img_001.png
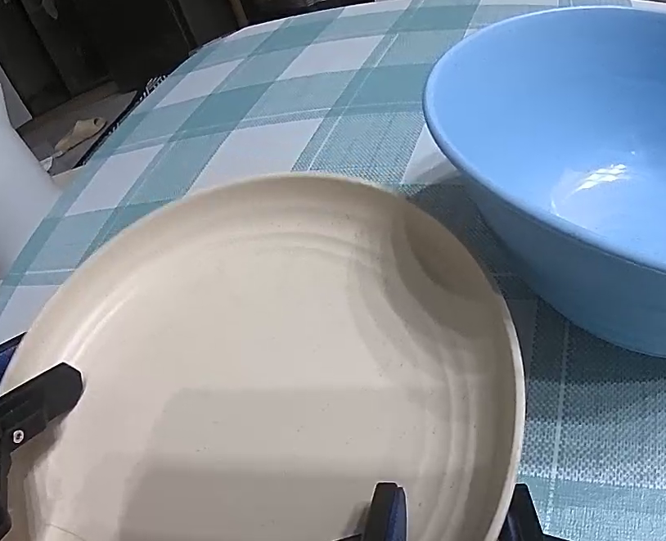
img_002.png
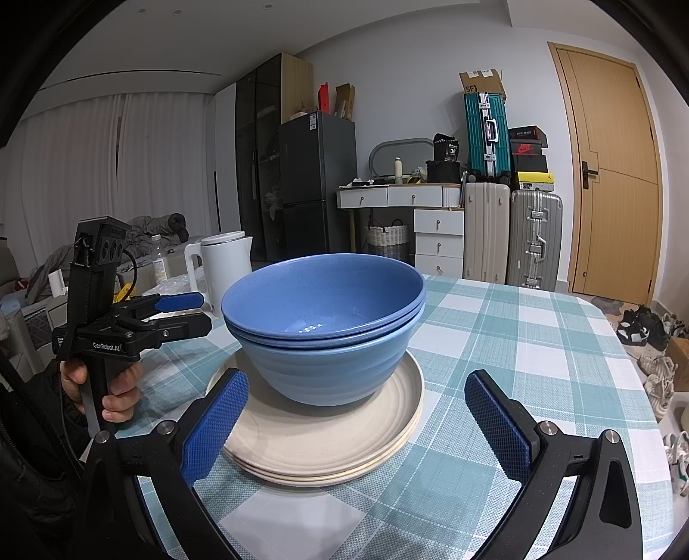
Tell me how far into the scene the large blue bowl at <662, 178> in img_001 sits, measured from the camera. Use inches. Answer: 8.1 inches
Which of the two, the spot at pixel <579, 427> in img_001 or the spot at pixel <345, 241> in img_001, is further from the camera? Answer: The spot at pixel <345, 241> in img_001
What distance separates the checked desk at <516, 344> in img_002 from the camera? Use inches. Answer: 14.0 inches
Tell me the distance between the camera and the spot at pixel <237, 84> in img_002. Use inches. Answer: 92.0 inches
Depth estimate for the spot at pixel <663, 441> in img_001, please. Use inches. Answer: 5.9 inches
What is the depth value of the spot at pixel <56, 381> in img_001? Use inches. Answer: 7.7 inches
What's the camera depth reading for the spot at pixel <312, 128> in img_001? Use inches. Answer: 13.5 inches
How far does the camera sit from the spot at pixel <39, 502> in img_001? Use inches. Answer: 7.1 inches
